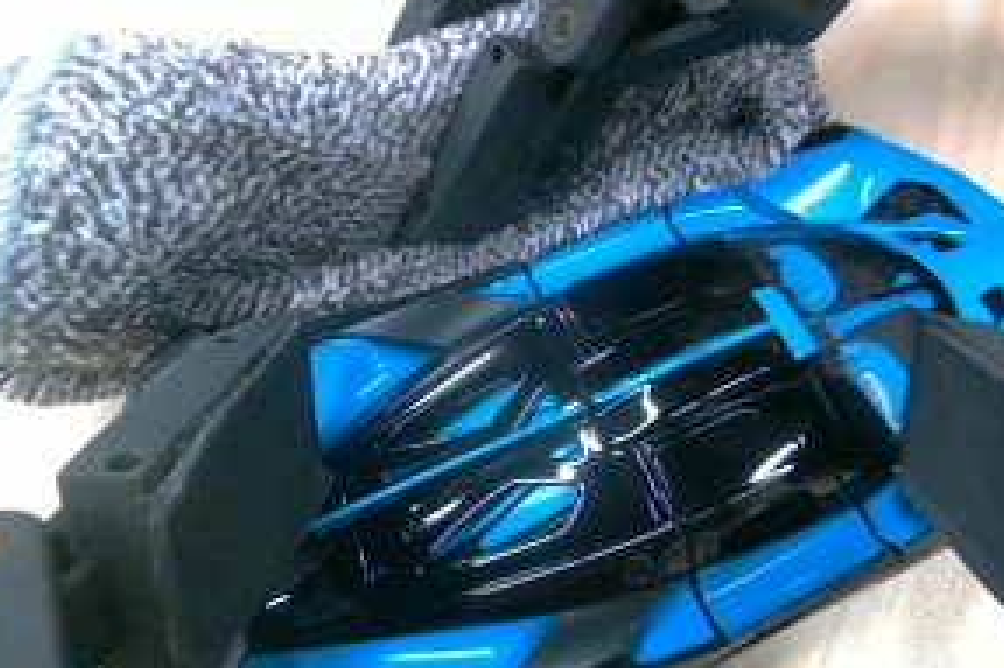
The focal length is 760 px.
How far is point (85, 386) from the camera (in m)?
0.105
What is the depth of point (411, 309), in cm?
11.0
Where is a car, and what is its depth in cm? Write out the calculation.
Location: (610, 417)
Edge pixels: (571, 245), (728, 653)
Apparent span = sqrt((728 - 571)**2 + (653 - 245)**2) = 437 px
Actual span ~ 6.0 cm
Distance = focal length * actual span / apparent span = 760 * 6.0 / 437 = 10.4 cm
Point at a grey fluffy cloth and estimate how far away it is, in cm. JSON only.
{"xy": [180, 176], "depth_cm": 9.6}
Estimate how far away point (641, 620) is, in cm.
9.3
